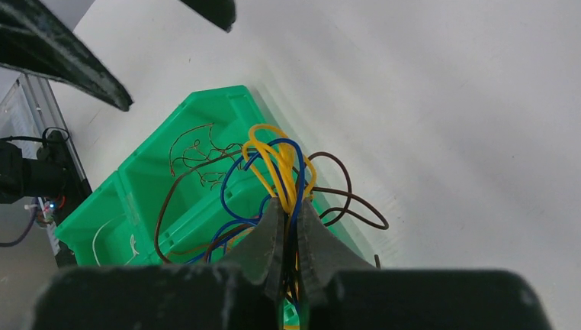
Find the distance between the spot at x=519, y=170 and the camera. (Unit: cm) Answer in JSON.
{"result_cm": 29}
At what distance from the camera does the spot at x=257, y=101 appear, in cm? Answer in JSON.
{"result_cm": 42}
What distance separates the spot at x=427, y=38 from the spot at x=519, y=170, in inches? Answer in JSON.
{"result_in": 6}
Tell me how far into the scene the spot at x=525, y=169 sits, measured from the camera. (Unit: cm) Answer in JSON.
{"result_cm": 28}
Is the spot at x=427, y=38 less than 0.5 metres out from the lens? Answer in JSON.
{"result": true}
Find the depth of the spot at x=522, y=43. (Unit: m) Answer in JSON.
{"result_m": 0.30}
